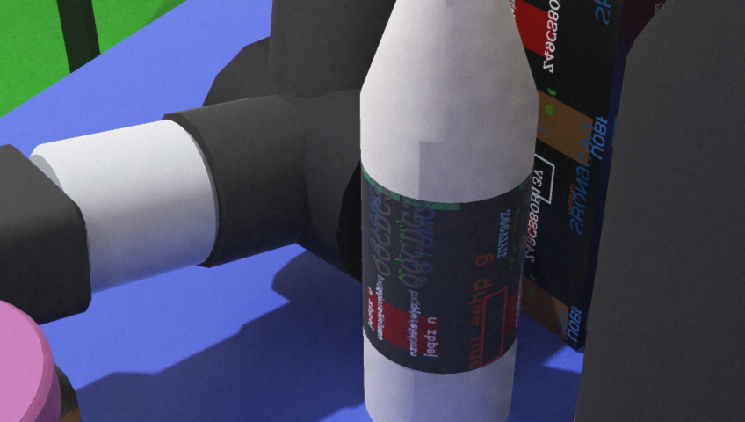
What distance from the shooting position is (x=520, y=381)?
1.442 ft

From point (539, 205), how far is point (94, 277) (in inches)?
7.17

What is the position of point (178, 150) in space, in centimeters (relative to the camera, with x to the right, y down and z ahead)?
(-7.1, -2.2, 38.8)

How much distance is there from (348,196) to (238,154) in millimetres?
44

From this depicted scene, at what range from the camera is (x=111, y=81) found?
0.664 m

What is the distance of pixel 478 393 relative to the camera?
0.395 metres

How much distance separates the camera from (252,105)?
41.6 centimetres

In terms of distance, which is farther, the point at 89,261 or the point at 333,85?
the point at 333,85

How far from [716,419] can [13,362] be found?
172 millimetres

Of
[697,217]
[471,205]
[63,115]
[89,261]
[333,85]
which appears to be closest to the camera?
[697,217]

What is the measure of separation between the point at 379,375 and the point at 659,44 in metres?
0.265

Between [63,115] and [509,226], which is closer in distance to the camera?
[509,226]

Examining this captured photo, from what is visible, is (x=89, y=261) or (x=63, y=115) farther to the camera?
(x=63, y=115)

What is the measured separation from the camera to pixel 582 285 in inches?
17.12

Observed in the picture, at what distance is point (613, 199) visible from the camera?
167mm

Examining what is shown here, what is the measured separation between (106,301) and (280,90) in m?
0.136

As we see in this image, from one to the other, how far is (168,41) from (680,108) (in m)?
0.604

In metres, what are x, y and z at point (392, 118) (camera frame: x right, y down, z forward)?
(0.006, -0.029, 0.336)

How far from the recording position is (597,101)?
0.390 meters

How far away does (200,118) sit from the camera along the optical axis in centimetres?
40.3

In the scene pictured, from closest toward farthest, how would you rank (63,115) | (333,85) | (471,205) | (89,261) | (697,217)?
1. (697,217)
2. (471,205)
3. (89,261)
4. (333,85)
5. (63,115)

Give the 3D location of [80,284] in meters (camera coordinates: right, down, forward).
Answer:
(-0.099, 0.025, 0.359)

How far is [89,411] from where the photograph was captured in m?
0.426
